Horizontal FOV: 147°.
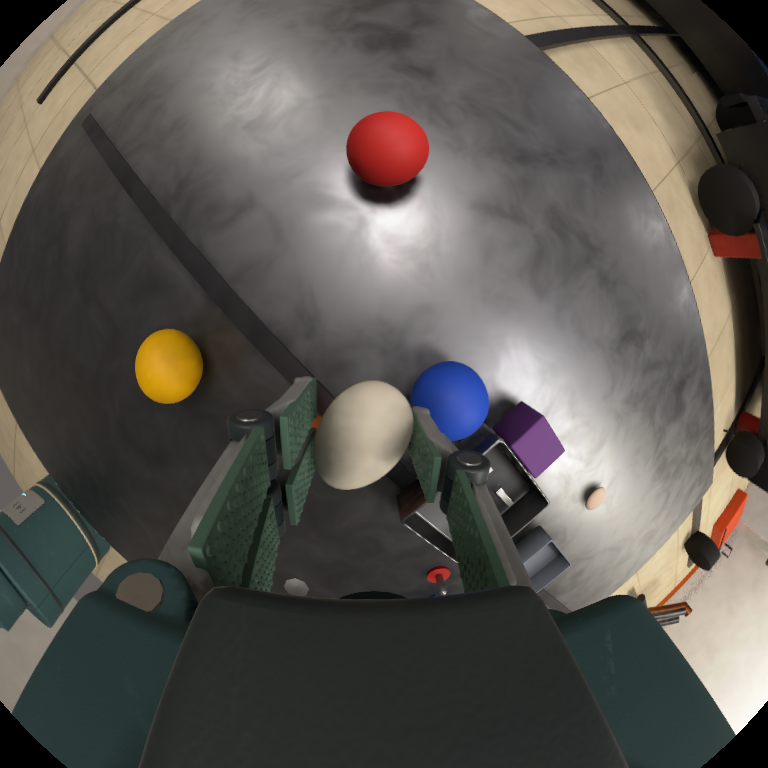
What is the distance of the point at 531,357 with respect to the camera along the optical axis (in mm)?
272

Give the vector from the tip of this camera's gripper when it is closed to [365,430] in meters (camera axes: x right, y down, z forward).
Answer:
(0.004, -0.008, -0.021)

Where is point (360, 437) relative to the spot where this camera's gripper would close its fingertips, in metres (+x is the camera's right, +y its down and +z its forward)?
(0.001, -0.005, -0.021)

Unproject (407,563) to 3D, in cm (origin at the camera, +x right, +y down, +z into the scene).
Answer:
(3.0, 22.7, 33.2)

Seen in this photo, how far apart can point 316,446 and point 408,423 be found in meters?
0.056

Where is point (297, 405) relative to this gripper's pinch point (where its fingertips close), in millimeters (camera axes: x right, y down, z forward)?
(-28, -22, -35)

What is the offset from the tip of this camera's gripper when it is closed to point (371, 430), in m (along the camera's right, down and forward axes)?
(0.007, -0.008, -0.021)

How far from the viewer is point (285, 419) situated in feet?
0.392

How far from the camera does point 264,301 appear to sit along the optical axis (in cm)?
24.1

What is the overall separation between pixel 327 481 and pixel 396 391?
67 mm

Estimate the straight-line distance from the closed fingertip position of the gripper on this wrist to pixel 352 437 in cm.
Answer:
2.1

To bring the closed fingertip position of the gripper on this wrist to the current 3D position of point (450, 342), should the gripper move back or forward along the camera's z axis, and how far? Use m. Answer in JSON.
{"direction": "forward", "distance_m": 0.090}

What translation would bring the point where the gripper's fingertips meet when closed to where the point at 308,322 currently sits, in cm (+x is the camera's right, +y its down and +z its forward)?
(-5.2, -8.5, 7.7)

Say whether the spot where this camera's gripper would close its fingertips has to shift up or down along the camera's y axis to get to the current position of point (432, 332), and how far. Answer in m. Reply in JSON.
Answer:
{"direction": "up", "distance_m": 0.077}

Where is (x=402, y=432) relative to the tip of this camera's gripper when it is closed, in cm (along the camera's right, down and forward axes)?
(2.3, -0.6, -1.1)

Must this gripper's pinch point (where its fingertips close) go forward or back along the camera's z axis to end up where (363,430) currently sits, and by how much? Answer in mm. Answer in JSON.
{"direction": "back", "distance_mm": 21}

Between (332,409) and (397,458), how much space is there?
4.6cm

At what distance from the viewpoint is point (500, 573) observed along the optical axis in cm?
6.4

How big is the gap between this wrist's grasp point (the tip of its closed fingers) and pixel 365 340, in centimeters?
10.9

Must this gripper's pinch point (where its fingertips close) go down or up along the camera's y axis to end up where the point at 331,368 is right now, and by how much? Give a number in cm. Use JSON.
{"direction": "up", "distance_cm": 4.6}
